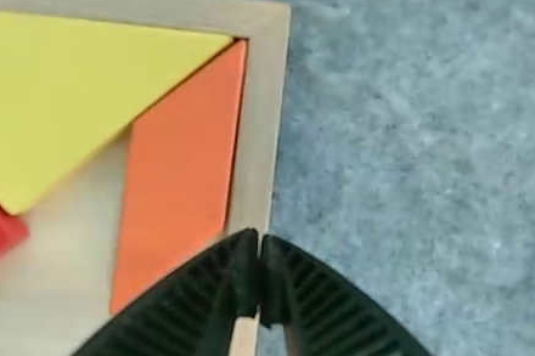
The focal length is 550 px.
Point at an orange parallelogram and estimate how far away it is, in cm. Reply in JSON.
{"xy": [181, 148], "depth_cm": 13.3}
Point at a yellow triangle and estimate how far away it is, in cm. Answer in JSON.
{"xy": [28, 91], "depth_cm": 13.2}
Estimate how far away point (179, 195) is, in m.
0.133
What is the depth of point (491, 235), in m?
0.146
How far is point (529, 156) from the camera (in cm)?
14.6
